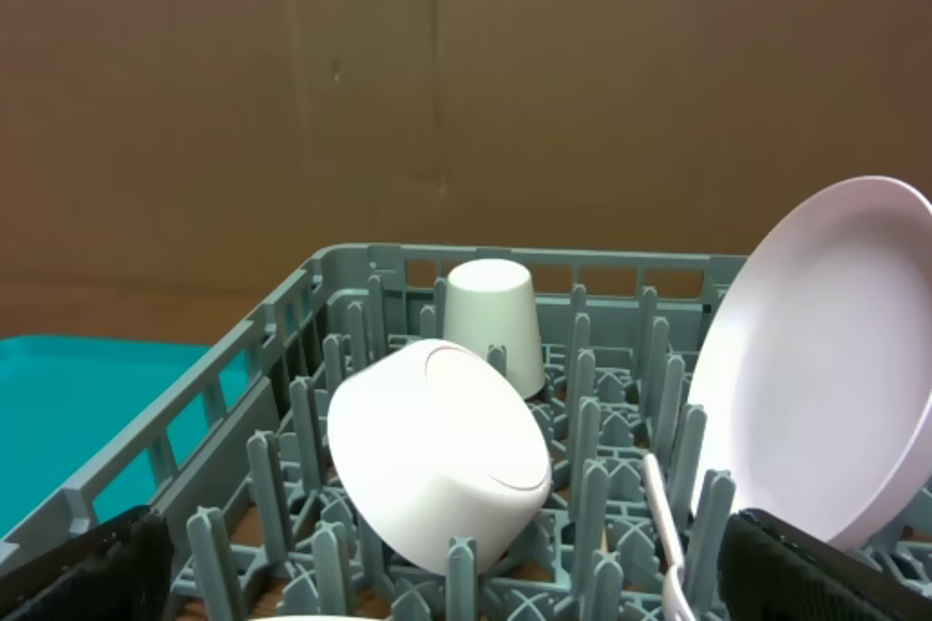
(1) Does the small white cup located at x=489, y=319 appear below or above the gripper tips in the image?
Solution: above
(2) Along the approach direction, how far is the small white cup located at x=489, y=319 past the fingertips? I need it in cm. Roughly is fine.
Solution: 28
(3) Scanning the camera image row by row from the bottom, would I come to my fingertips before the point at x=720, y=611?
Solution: no
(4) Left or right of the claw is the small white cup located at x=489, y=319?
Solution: right
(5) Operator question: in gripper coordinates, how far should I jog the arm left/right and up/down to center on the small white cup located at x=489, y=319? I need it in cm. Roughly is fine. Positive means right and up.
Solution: [3, -9]
